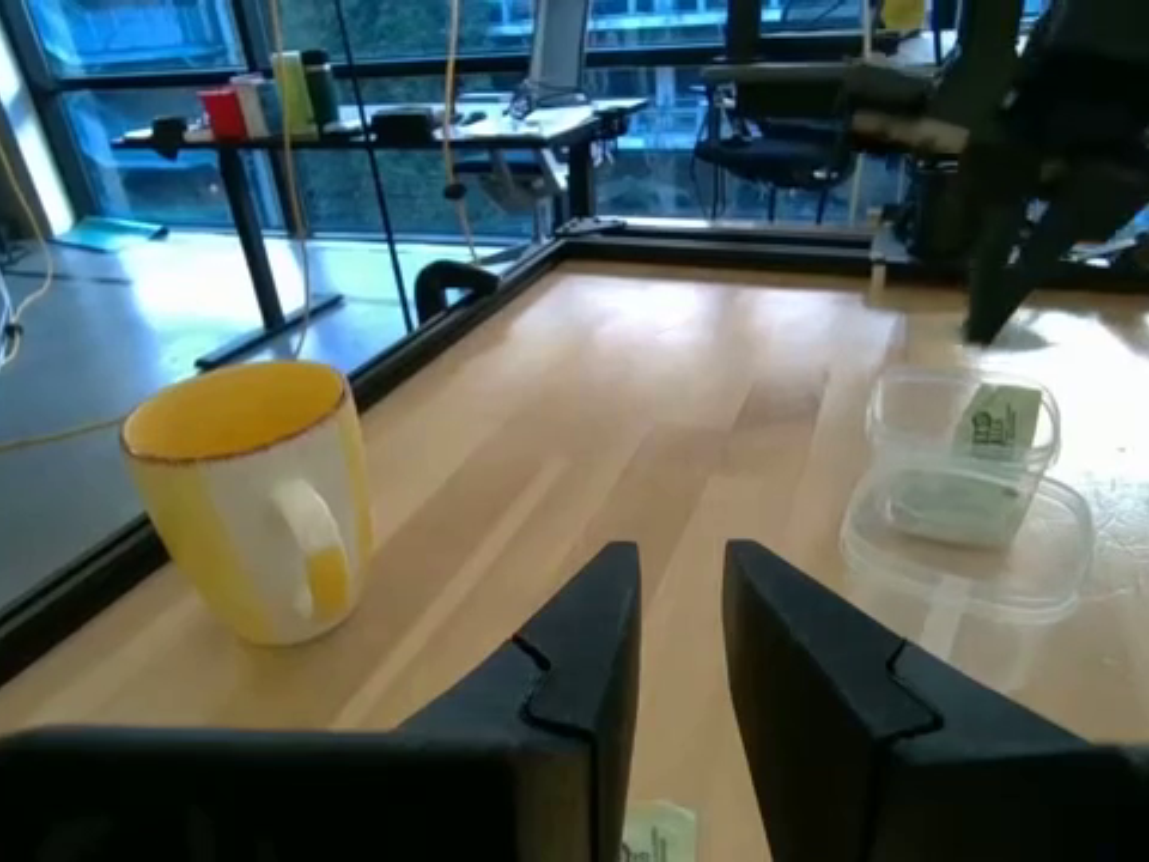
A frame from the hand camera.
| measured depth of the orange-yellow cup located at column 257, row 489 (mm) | 277 |
